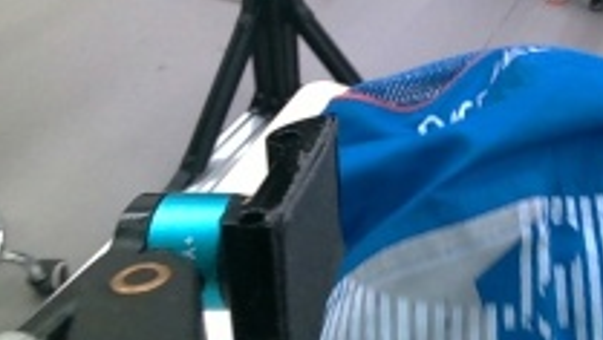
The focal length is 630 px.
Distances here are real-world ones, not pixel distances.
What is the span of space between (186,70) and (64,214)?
499 mm

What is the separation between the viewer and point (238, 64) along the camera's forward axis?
1.32m

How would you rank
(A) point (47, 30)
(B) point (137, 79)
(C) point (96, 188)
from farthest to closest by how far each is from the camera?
(A) point (47, 30)
(B) point (137, 79)
(C) point (96, 188)

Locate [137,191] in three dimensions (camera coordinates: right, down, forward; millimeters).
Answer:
(-329, 42, 1386)

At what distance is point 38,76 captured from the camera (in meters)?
1.68

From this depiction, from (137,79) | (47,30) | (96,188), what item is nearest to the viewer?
(96,188)

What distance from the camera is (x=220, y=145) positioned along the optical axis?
143.6 centimetres

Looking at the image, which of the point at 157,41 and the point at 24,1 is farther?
the point at 24,1

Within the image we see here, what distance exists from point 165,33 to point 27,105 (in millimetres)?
397

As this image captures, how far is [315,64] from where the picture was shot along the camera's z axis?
1.69m

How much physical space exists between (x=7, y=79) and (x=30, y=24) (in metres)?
0.24

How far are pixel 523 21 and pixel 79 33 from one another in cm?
125.3

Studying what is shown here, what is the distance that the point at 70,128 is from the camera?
154.0cm

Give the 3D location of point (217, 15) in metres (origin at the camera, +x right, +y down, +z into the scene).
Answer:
(-0.231, -0.444, 1.854)

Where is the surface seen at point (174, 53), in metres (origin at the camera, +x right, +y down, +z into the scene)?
(-0.324, -0.311, 1.732)

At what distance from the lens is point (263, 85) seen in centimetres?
145.0

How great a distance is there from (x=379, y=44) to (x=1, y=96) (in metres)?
0.93

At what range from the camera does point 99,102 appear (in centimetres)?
159.7

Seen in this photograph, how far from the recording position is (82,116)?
156.6 cm

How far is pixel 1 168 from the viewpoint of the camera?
1.46 meters

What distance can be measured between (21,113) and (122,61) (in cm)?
26.8

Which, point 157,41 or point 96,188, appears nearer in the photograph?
point 96,188
